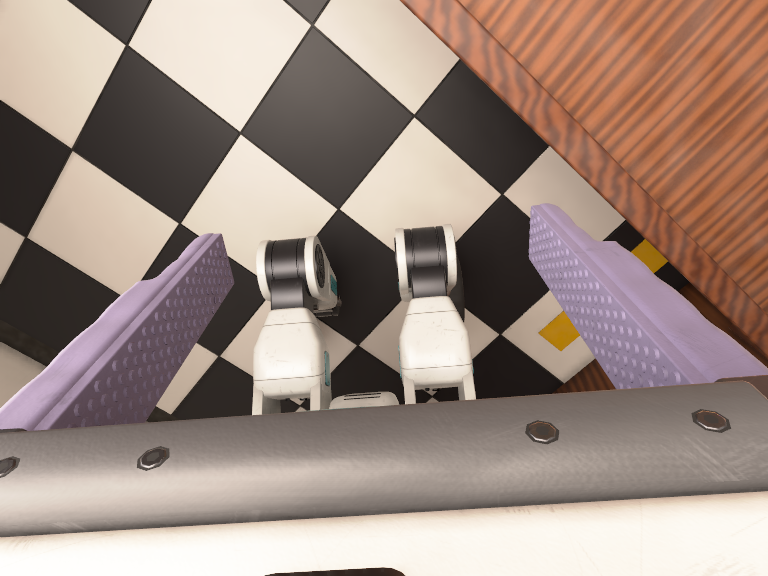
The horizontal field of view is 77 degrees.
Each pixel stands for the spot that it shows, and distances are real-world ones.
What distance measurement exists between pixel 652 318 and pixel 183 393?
161.7 centimetres

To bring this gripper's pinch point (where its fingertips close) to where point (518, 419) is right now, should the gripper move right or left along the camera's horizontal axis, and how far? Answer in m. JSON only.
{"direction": "right", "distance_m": 0.024}

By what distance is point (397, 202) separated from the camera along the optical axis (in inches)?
49.39

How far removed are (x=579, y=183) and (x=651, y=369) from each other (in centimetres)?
123.7

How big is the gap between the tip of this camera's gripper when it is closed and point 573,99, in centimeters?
38.7

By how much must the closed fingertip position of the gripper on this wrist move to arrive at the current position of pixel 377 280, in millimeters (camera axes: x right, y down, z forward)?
(-15, -3, 1147)

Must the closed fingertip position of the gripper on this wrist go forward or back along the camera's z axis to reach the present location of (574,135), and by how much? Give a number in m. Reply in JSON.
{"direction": "forward", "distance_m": 0.296}

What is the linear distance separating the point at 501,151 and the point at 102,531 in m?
1.234

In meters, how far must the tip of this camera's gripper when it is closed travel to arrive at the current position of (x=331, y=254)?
1.124

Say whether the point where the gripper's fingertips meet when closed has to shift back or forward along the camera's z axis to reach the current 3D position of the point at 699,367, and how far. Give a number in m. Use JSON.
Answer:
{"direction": "back", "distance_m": 0.111}

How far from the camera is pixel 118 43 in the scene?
1.093 m

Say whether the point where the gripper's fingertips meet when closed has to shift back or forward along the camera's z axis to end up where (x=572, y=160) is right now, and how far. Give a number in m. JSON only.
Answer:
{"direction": "forward", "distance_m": 0.308}

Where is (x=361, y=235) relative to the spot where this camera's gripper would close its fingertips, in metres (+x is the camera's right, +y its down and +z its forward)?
(-0.057, -0.122, 1.088)

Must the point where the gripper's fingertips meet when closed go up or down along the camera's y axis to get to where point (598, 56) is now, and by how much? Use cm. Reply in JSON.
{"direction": "up", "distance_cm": 20.9}

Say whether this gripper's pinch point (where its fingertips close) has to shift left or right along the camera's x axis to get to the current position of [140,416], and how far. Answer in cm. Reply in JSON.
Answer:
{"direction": "left", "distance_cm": 6.3}

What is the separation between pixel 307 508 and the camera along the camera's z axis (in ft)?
0.208

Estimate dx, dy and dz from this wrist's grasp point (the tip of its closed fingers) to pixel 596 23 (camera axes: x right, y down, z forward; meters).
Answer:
(0.206, -0.234, 0.255)

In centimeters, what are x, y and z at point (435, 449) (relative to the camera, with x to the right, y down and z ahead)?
(0.7, 2.3, 7.0)

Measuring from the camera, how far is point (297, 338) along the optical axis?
84.3 centimetres

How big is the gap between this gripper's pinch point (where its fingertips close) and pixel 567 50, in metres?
0.386
